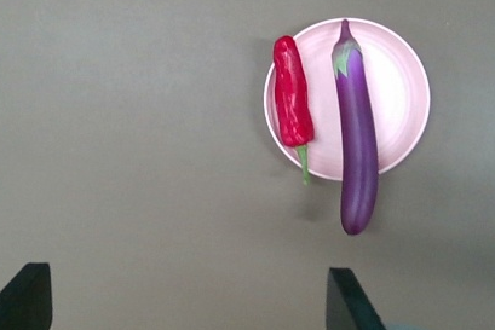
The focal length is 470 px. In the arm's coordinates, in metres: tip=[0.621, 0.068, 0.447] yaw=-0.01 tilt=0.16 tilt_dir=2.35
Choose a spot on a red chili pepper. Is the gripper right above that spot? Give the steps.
Red chili pepper: pixel (297, 131)
Where the gripper would land: (252, 172)
Gap right in the picture ~ 0.056 m
Gap up in the picture ~ 0.054 m
Picture right, in the arm's axes = (cos(yaw), sin(yaw)) = (cos(-0.01), sin(-0.01)) = (1.000, -0.010)
Picture up, in the arm's axes = (-sin(yaw), cos(yaw)) = (0.010, 1.000)
Move = gap right * picture right + gap up * picture up = 0.056 * (1.000, -0.010) + 0.054 * (0.010, 1.000) = (0.057, 0.053) m
New position = tip + move = (0.621, 0.068) + (0.057, 0.053) = (0.678, 0.121) m
Distance to move = sqrt(0.057**2 + 0.053**2) = 0.078 m
Lined up (within 0.02 m)? 0.078 >= 0.02, so no
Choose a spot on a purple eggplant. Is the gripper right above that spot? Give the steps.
Purple eggplant: pixel (358, 137)
Where the gripper would land: (252, 172)
Gap right in the picture ~ 0.127 m
Gap up in the picture ~ 0.045 m
Picture right, in the arm's axes = (cos(yaw), sin(yaw)) = (cos(-0.01), sin(-0.01)) = (1.000, -0.010)
Picture up, in the arm's axes = (-sin(yaw), cos(yaw)) = (0.010, 1.000)
Move = gap right * picture right + gap up * picture up = 0.127 * (1.000, -0.010) + 0.045 * (0.010, 1.000) = (0.127, 0.044) m
New position = tip + move = (0.621, 0.068) + (0.127, 0.044) = (0.748, 0.112) m
Distance to move = sqrt(0.127**2 + 0.044**2) = 0.134 m
Lined up (within 0.02 m)? 0.134 >= 0.02, so no
